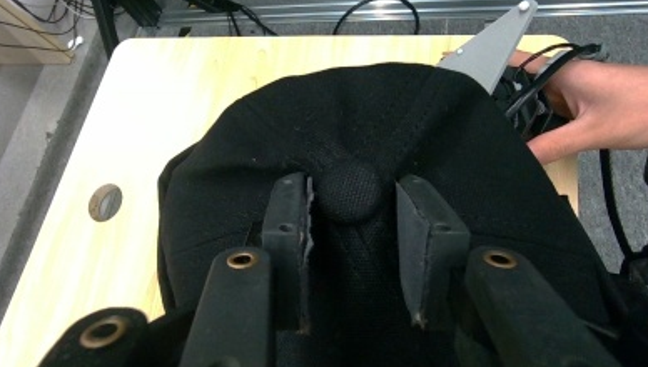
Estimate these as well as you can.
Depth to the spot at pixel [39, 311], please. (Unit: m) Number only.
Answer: 0.421
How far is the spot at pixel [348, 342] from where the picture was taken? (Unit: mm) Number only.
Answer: 95
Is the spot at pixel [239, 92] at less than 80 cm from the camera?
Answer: yes
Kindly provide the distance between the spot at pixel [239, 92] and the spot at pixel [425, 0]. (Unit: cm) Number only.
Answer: 96.4
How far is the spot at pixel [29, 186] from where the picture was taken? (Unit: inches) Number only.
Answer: 48.6
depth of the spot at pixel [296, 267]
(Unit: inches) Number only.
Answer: 3.1
